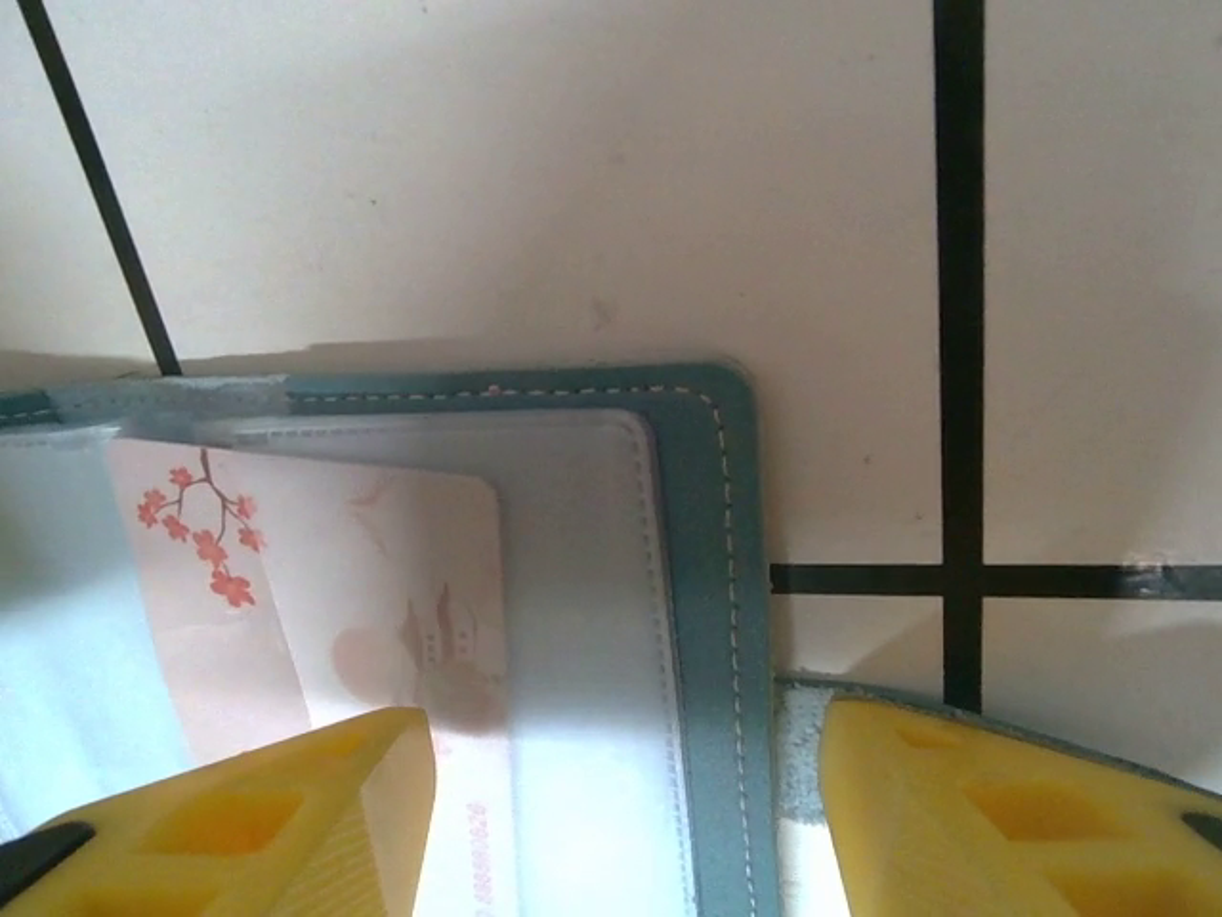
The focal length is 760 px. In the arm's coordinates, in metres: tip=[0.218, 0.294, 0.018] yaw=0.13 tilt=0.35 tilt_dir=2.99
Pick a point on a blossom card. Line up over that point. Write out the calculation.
Blossom card: pixel (319, 593)
Going straight down, the gripper lands at: (638, 721)
Offset right in the image ≈ -0.044 m
Offset up in the image ≈ 0.014 m
Image right, in the arm's axes = (cos(yaw), sin(yaw)) = (cos(0.13), sin(0.13)) = (0.992, 0.130)
Image up, in the arm's axes = (-sin(yaw), cos(yaw)) = (-0.130, 0.992)
Move = offset right × image right + offset up × image up = -0.044 × (0.992, 0.130) + 0.014 × (-0.130, 0.992) = (-0.045, 0.008) m
New position = tip + move = (0.218, 0.294) + (-0.045, 0.008) = (0.173, 0.302) m
Length of the move = √((-0.045)² + 0.008²) = 0.046 m
Lined up before moving (within 0.02 m)? 0.046 ≥ 0.02, so no
